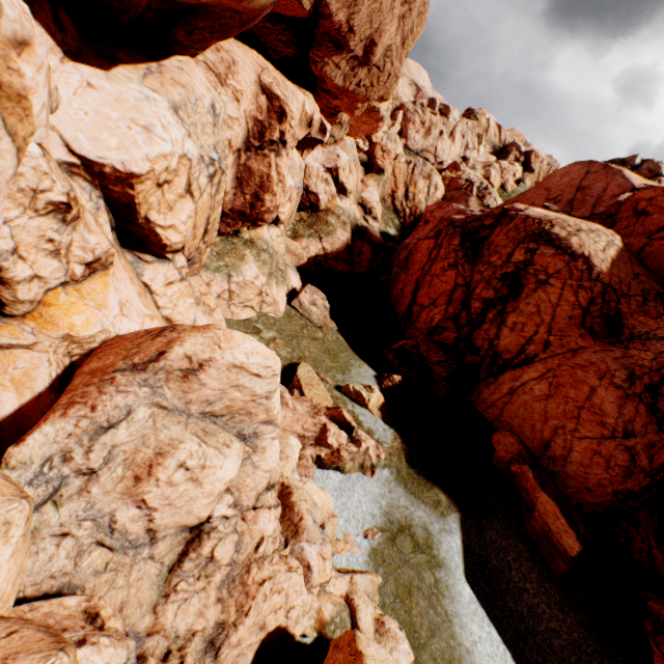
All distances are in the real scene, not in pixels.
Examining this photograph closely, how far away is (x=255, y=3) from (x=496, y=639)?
2001 cm

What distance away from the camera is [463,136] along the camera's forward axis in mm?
62281

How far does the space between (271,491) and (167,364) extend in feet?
17.0

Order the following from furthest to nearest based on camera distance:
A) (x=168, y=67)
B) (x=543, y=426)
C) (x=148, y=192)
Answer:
(x=543, y=426) → (x=168, y=67) → (x=148, y=192)

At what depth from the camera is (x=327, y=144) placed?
3225 cm

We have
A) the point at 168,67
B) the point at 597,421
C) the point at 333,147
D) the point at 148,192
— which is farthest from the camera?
the point at 333,147

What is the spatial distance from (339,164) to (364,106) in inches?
193

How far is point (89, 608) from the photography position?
4.86 metres

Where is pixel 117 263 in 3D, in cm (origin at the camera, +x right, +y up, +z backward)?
(-591, 190, -916)

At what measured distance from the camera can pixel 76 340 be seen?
308 inches

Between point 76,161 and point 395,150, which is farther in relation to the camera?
point 395,150

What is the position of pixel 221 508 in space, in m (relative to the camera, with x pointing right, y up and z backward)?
(-2.61, -4.18, -7.85)

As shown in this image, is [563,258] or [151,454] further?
[563,258]

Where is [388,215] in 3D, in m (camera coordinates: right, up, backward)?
(7.36, 15.18, -43.19)

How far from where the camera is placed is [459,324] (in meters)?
22.3

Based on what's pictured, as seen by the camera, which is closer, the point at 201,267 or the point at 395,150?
the point at 201,267

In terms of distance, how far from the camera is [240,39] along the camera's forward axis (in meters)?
20.5

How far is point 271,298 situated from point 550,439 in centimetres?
1761

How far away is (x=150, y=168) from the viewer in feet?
26.5

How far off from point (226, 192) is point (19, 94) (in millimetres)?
9942

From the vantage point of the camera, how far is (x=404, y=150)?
54156mm

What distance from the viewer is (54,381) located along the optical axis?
24.0 feet

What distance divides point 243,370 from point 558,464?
17994 mm
